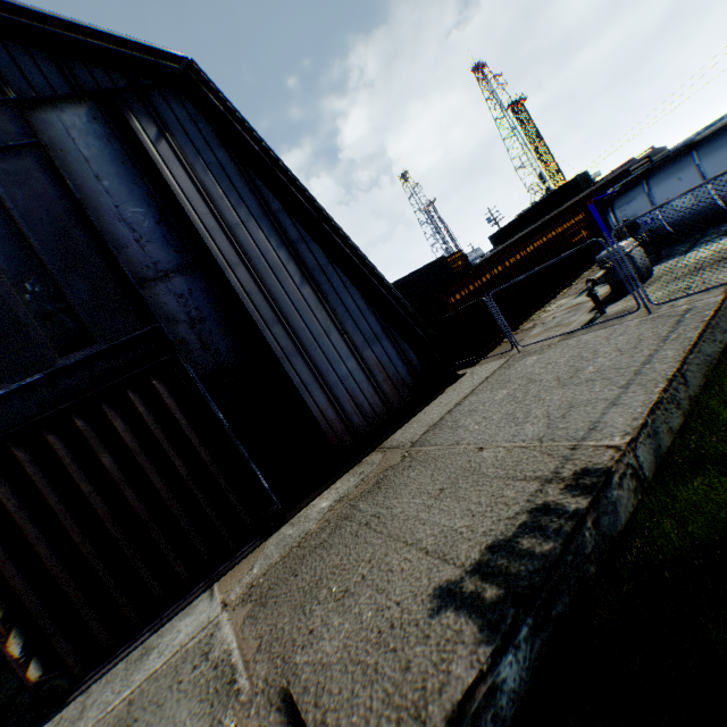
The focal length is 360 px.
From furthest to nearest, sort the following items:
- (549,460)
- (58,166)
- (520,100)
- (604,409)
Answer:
(520,100) > (58,166) > (604,409) > (549,460)

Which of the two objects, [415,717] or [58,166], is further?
[58,166]

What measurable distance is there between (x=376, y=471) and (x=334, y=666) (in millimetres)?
4267

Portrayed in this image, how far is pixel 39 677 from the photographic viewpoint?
19.4 feet

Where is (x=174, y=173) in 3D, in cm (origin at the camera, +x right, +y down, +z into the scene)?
(-459, -462, 883)

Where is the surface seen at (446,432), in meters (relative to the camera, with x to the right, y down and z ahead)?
(1.71, 1.41, 7.44)

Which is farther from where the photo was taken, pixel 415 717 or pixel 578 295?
pixel 578 295

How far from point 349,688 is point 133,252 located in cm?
872

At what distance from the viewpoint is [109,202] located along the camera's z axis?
8.03 m

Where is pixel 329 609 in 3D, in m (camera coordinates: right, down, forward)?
(-0.40, 2.90, 4.29)

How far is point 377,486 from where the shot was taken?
688 centimetres

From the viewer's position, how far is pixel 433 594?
3578 millimetres

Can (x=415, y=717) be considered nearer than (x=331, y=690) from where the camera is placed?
Yes

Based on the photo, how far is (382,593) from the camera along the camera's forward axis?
13.2 feet

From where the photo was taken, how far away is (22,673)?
580 centimetres

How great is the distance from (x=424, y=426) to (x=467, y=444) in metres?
2.34

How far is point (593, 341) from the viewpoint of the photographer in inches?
294

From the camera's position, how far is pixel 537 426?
5.50m

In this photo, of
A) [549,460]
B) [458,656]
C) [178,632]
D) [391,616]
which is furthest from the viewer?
[178,632]

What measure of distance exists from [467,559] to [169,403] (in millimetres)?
6472

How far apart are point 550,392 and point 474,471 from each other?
223 cm

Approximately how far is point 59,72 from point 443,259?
101 ft

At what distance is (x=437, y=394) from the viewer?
1047 centimetres
